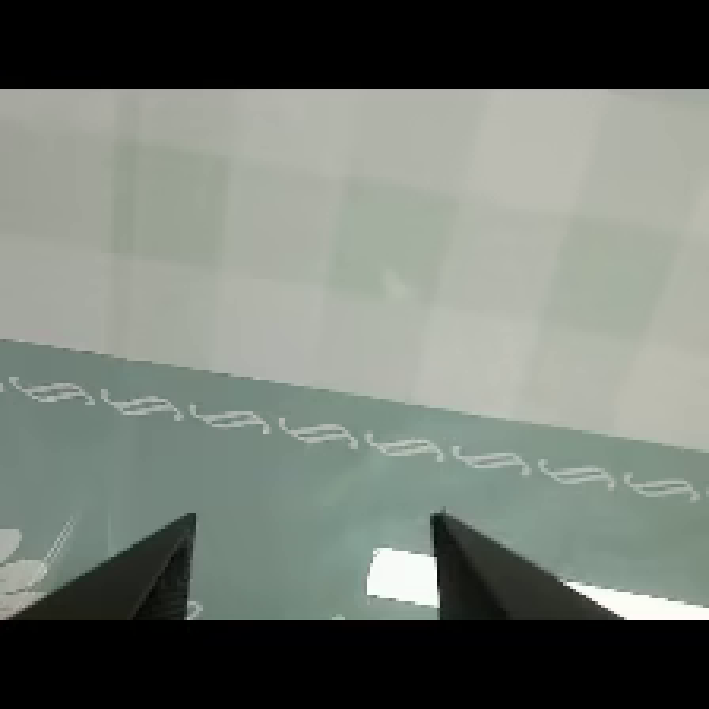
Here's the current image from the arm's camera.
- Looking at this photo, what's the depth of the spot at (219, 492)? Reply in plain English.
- Close to 304 millimeters.
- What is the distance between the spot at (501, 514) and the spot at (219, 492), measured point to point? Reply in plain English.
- Approximately 118 millimeters.
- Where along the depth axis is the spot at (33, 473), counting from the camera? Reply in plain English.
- The spot at (33, 473) sits about 302 millimeters away.
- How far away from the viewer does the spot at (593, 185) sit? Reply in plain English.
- Around 245 millimeters.
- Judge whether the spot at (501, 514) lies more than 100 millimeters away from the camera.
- Yes.
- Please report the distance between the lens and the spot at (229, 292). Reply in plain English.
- About 266 millimeters from the camera.
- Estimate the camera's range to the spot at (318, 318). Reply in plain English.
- 269 millimeters from the camera.
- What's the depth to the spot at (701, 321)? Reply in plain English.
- About 265 millimeters.
